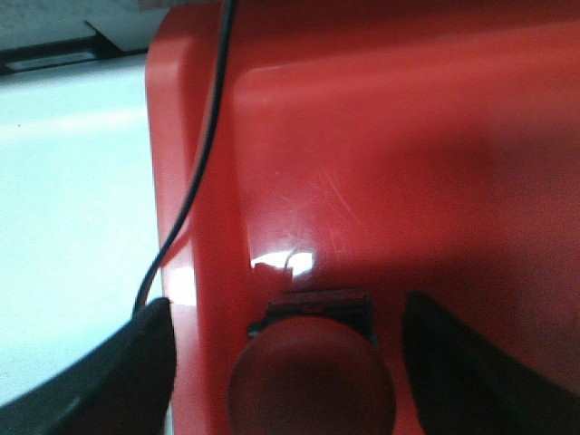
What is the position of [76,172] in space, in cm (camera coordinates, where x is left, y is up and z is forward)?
(8.9, 1.5, 19.1)

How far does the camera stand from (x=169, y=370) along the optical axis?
0.11m

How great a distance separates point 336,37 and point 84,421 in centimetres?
14.3

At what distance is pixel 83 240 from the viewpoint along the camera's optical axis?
0.19 metres

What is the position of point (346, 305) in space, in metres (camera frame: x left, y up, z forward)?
(-0.019, -0.032, 0.145)

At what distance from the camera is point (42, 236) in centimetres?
19.1

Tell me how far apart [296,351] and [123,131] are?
13.2cm

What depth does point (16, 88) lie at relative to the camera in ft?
0.64

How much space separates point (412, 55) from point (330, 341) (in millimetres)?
120

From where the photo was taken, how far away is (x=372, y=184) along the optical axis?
0.17 meters

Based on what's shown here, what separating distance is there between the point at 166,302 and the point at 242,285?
65 millimetres

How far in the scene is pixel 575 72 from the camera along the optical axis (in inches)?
6.70

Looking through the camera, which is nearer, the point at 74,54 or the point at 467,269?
the point at 467,269

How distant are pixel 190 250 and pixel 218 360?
0.129 ft

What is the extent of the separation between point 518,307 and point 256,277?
9.9cm

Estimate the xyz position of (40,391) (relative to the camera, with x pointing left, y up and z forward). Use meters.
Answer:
(0.040, -0.030, 0.073)

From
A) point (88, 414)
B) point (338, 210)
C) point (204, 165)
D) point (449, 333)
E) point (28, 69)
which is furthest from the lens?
point (28, 69)

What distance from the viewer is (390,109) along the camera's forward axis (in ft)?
0.58

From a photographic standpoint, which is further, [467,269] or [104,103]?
[104,103]

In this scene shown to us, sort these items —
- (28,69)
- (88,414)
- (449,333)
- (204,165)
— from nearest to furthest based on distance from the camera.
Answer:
(88,414), (449,333), (204,165), (28,69)

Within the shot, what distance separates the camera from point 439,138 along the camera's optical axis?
17.4 centimetres

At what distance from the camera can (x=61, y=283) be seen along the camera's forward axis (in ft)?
0.62

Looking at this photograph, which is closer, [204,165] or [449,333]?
[449,333]
